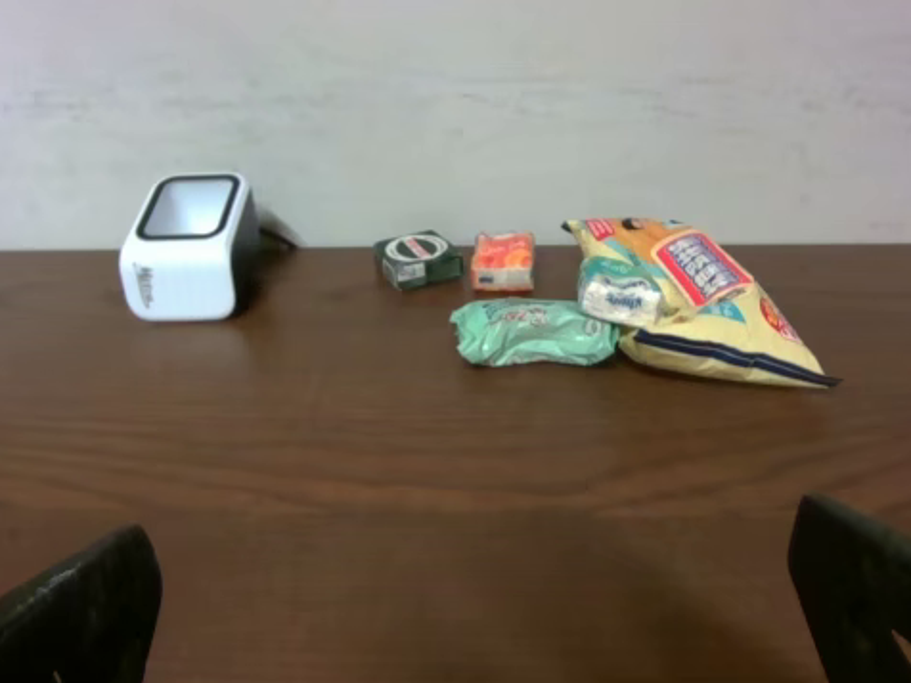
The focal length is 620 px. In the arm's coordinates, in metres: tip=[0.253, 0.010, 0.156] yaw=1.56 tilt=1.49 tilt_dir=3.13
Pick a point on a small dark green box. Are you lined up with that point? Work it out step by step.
Small dark green box: pixel (418, 259)
Where the gripper would land if lowered straight down: below the picture
Error right in the picture ~ -0.039 m
Error up in the picture ~ 0.422 m
Picture right, in the arm's axes = (cos(yaw), sin(yaw)) = (cos(1.56), sin(1.56)) = (0.011, 1.000)
Picture up, in the arm's axes = (-sin(yaw), cos(yaw)) = (-1.000, 0.011)
Move = error right * picture right + error up * picture up = -0.039 * (0.011, 1.000) + 0.422 * (-1.000, 0.011) = (-0.422, -0.034) m
Goal = tip + move = (0.253, 0.010) + (-0.422, -0.034) = (-0.169, -0.024) m
Length of the move = sqrt((-0.422)**2 + (-0.034)**2) = 0.423 m
Lined up (within 0.02 m)? 0.423 >= 0.02, so no
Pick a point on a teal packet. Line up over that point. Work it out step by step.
Teal packet: pixel (515, 331)
Where the gripper would land if lowered straight down: below the picture
Error right in the picture ~ 0.034 m
Error up in the picture ~ 0.299 m
Picture right, in the arm's axes = (cos(yaw), sin(yaw)) = (cos(1.56), sin(1.56)) = (0.011, 1.000)
Picture up, in the arm's axes = (-sin(yaw), cos(yaw)) = (-1.000, 0.011)
Move = error right * picture right + error up * picture up = 0.034 * (0.011, 1.000) + 0.299 * (-1.000, 0.011) = (-0.299, 0.037) m
Goal = tip + move = (0.253, 0.010) + (-0.299, 0.037) = (-0.046, 0.047) m
Length of the move = sqrt((-0.299)**2 + 0.037**2) = 0.301 m
Lined up to begin with (within 0.02 m)? 0.301 >= 0.02, so no
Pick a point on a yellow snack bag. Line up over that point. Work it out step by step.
Yellow snack bag: pixel (720, 335)
Where the gripper would land if lowered straight down: below the picture
Error right in the picture ~ 0.156 m
Error up in the picture ~ 0.268 m
Picture right, in the arm's axes = (cos(yaw), sin(yaw)) = (cos(1.56), sin(1.56)) = (0.011, 1.000)
Picture up, in the arm's axes = (-sin(yaw), cos(yaw)) = (-1.000, 0.011)
Move = error right * picture right + error up * picture up = 0.156 * (0.011, 1.000) + 0.268 * (-1.000, 0.011) = (-0.266, 0.159) m
Goal = tip + move = (0.253, 0.010) + (-0.266, 0.159) = (-0.013, 0.169) m
Length of the move = sqrt((-0.266)**2 + 0.159**2) = 0.310 m
Lined up to begin with (within 0.02 m)? 0.310 >= 0.02, so no
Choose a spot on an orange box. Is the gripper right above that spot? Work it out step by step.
Orange box: pixel (504, 259)
Where the gripper would land if lowered straight down: below the picture
Error right in the picture ~ 0.033 m
Error up in the picture ~ 0.406 m
Picture right, in the arm's axes = (cos(yaw), sin(yaw)) = (cos(1.56), sin(1.56)) = (0.011, 1.000)
Picture up, in the arm's axes = (-sin(yaw), cos(yaw)) = (-1.000, 0.011)
Move = error right * picture right + error up * picture up = 0.033 * (0.011, 1.000) + 0.406 * (-1.000, 0.011) = (-0.406, 0.037) m
Goal = tip + move = (0.253, 0.010) + (-0.406, 0.037) = (-0.153, 0.047) m
Length of the move = sqrt((-0.406)**2 + 0.037**2) = 0.408 m
Lined up (within 0.02 m)? 0.408 >= 0.02, so no
